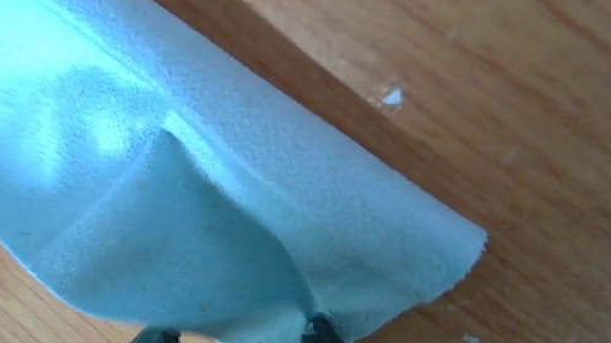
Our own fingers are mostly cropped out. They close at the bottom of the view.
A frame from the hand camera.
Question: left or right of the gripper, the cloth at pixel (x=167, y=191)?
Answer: Left

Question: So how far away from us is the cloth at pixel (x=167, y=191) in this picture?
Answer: 91 mm

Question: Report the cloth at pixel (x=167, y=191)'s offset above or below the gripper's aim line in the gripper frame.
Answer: Up: 28 mm

